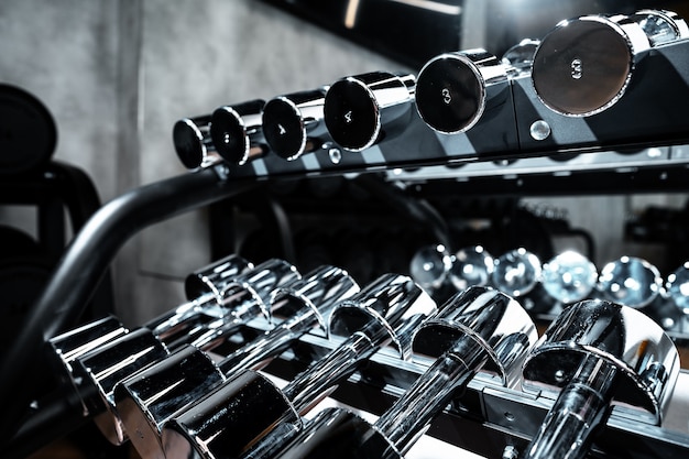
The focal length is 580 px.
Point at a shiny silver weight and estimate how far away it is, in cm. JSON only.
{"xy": [153, 349], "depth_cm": 49.9}
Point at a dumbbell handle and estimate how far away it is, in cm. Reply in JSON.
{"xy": [432, 393], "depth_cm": 39.1}
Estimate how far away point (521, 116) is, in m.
0.403
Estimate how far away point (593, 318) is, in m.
0.360
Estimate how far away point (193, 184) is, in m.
0.676
